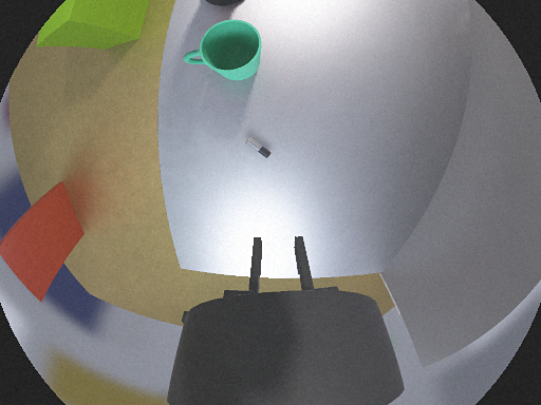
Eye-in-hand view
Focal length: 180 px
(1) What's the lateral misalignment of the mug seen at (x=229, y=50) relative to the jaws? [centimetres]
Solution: Something like 7.3 centimetres to the left.
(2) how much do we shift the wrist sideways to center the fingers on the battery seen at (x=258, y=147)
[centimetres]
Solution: Around 2.6 centimetres to the left.
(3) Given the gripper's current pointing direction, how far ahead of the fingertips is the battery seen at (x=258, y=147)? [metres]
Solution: 0.238 metres or so.
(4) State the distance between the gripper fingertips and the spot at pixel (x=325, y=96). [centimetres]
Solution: About 29.4 centimetres.
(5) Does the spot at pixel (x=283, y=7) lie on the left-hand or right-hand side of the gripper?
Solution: The answer is right.
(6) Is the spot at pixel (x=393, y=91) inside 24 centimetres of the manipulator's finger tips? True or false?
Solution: False.
